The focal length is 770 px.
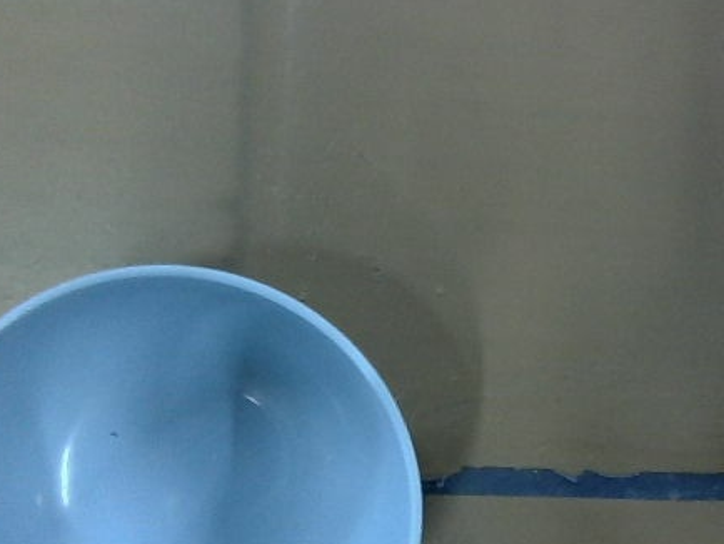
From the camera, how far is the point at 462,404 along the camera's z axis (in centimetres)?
26.6

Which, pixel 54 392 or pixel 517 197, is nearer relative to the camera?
pixel 54 392

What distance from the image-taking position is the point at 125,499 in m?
0.26

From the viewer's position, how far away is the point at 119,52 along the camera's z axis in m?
0.26

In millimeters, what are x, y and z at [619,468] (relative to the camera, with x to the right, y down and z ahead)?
(92, 70, 266)

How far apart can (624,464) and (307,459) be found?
0.368 feet

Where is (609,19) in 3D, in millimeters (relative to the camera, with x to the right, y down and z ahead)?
(85, -87, 262)

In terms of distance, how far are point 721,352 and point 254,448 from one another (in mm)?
167

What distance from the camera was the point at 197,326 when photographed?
0.24 meters

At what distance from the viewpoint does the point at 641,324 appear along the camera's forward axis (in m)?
0.27

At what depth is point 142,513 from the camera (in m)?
0.26

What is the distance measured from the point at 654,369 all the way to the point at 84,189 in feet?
0.67

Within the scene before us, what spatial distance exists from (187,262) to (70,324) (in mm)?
52

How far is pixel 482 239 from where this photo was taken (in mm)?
264

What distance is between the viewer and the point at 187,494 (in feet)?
0.86

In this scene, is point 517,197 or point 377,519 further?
point 517,197

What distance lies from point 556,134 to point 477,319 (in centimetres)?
7.0

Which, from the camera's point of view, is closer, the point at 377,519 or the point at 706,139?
the point at 377,519

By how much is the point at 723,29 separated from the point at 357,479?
199 millimetres

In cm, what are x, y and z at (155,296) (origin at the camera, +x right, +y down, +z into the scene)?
(-5.7, 0.7, 22.3)

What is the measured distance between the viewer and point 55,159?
0.27 m
